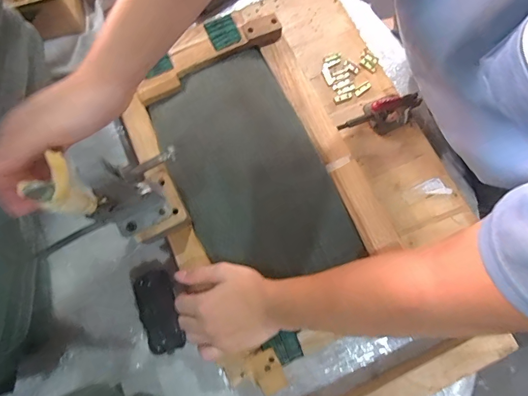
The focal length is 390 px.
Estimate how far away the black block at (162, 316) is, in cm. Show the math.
Endpoints: (150, 269), (169, 353)
True size ≈ 12.3 cm
Size in the image = √((169 - 150)² + (353 - 269)²) = 86 px
Distance = focal length × true size / size in the image = 390 × 12.3 / 86 = 55.8 cm
